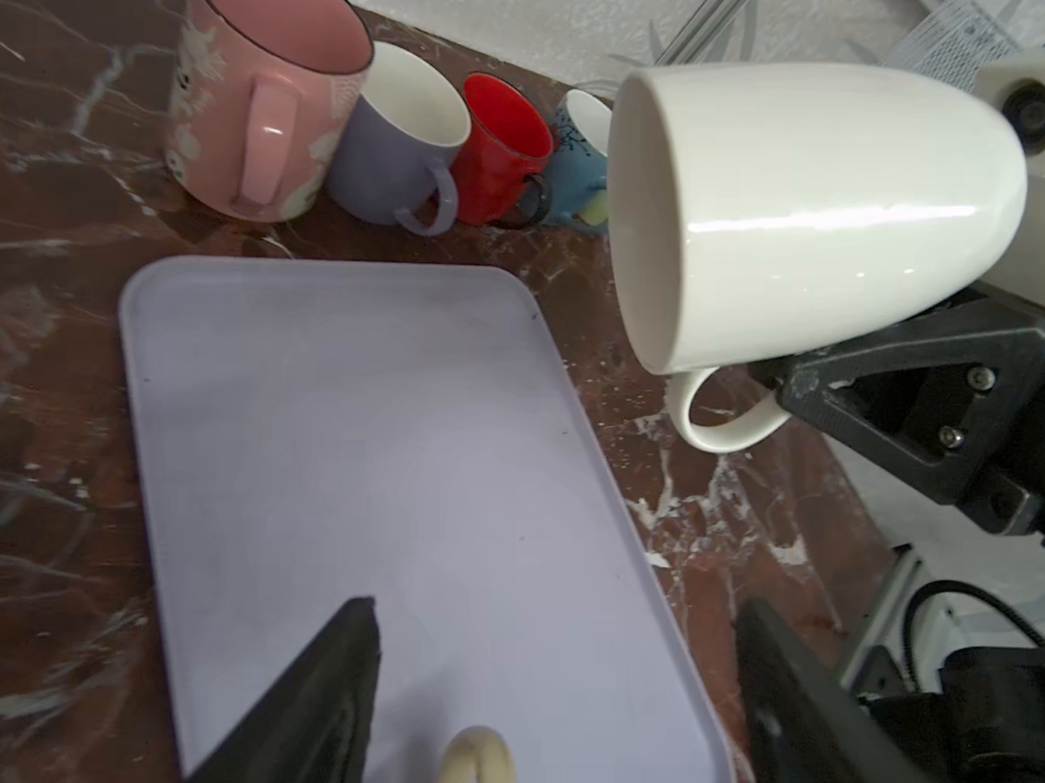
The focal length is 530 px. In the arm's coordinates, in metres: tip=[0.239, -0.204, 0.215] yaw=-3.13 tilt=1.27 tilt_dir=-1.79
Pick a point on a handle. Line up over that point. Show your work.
Handle: at (739, 433)
Spot straight below the gripper: (272, 748)
Offset right in the picture: about 0.087 m
Offset up in the picture: about 0.074 m
Picture right, in the arm's axes = (cos(yaw), sin(yaw)) = (cos(-3.13), sin(-3.13)) = (-1.000, -0.012)
Picture up, in the arm's axes = (-sin(yaw), cos(yaw)) = (0.012, -1.000)
Move = offset right * picture right + offset up * picture up = 0.087 * (-1.000, -0.012) + 0.074 * (0.012, -1.000) = (-0.086, -0.075) m
Goal = tip + move = (0.239, -0.204) + (-0.086, -0.075) = (0.153, -0.279) m
Length of the move = sqrt((-0.086)^2 + (-0.075)^2) = 0.114 m
Already lined up (within 0.02 m)? 0.114 >= 0.02, so no
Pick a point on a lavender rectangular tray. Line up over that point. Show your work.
Lavender rectangular tray: at (366, 442)
Spot straight below the gripper: (272, 748)
Offset right in the picture: about 0.006 m
Offset up in the picture: about 0.133 m
Picture right, in the arm's axes = (cos(yaw), sin(yaw)) = (cos(-3.13), sin(-3.13)) = (-1.000, -0.012)
Picture up, in the arm's axes = (-sin(yaw), cos(yaw)) = (0.012, -1.000)
Move = offset right * picture right + offset up * picture up = 0.006 * (-1.000, -0.012) + 0.133 * (0.012, -1.000) = (-0.004, -0.133) m
Goal = tip + move = (0.239, -0.204) + (-0.004, -0.133) = (0.235, -0.337) m
Length of the move = sqrt((-0.004)^2 + (-0.133)^2) = 0.133 m
Already lined up (within 0.02 m)? 0.133 >= 0.02, so no
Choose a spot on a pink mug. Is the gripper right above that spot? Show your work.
Pink mug: at (251, 118)
Spot straight below the gripper: (272, 748)
Offset right in the picture: about -0.104 m
Offset up in the picture: about 0.201 m
Picture right, in the arm's axes = (cos(yaw), sin(yaw)) = (cos(-3.13), sin(-3.13)) = (-1.000, -0.012)
Picture up, in the arm's axes = (-sin(yaw), cos(yaw)) = (0.012, -1.000)
Move = offset right * picture right + offset up * picture up = -0.104 * (-1.000, -0.012) + 0.201 * (0.012, -1.000) = (0.106, -0.200) m
Goal = tip + move = (0.239, -0.204) + (0.106, -0.200) = (0.345, -0.404) m
Length of the move = sqrt(0.106^2 + (-0.200)^2) = 0.226 m
Lined up (within 0.02 m)? 0.226 >= 0.02, so no
